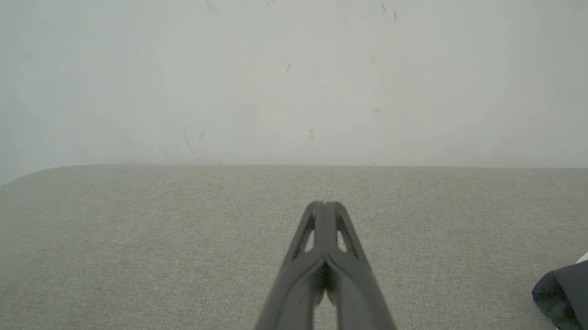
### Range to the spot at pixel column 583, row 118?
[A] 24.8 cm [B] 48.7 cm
[B]

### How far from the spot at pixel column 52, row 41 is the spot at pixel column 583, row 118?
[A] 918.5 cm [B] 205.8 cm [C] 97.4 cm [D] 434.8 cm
[C]

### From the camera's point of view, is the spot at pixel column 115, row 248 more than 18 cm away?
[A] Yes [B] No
[A]

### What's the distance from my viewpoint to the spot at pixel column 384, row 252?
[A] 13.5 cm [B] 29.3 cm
[B]

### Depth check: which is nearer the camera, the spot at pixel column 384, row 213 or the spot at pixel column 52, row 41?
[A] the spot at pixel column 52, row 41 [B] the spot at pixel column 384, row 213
[B]

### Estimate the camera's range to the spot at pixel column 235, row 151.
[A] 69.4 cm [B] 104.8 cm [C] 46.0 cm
[A]

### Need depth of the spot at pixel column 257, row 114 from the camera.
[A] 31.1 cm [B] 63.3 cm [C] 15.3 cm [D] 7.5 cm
[B]

